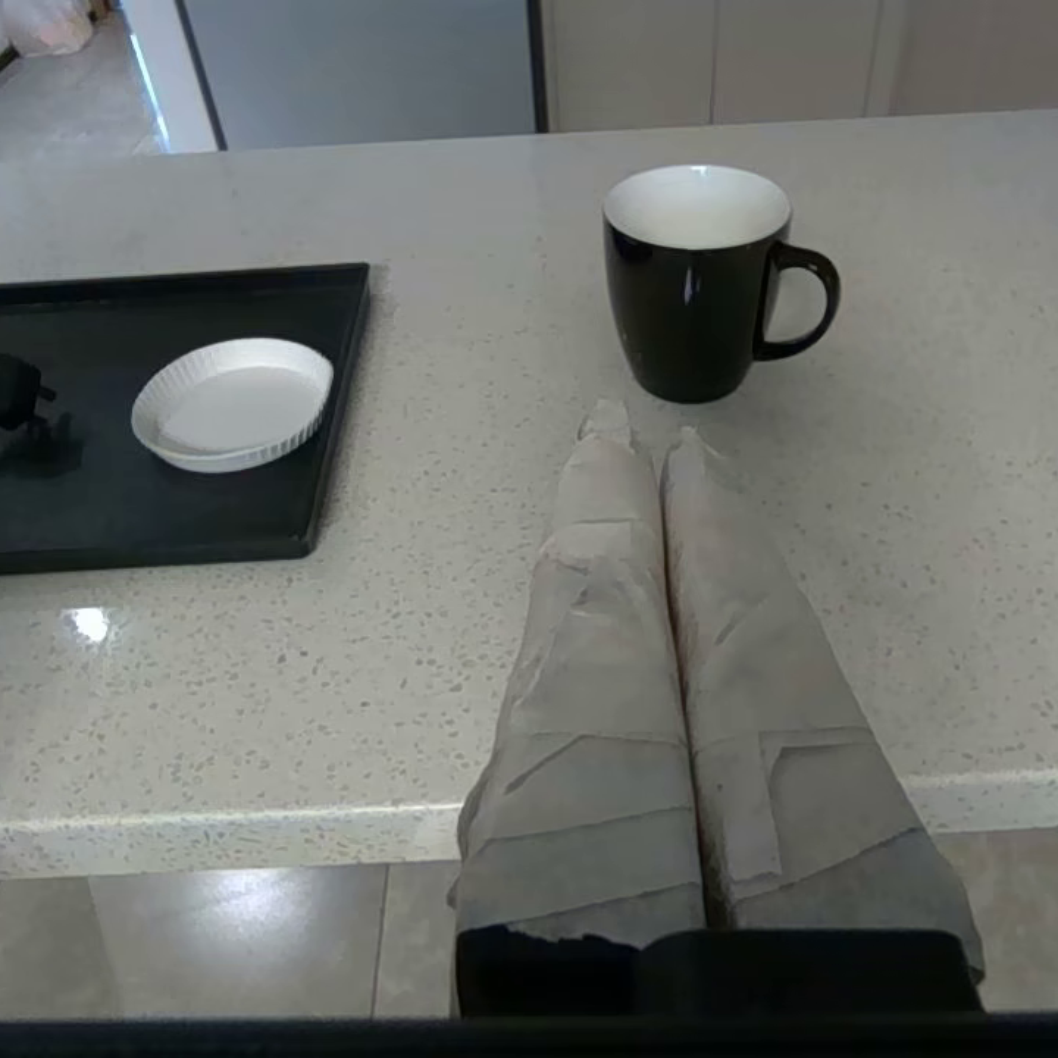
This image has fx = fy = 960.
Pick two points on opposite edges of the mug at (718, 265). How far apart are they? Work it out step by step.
True size ≈ 10.9 cm
Edge pixels: (693, 165), (746, 376)
Apparent size = √((746 - 693)² + (376 - 165)²) = 218 px
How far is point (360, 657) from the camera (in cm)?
37.9
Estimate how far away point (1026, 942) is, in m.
1.15
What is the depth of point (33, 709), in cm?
36.7
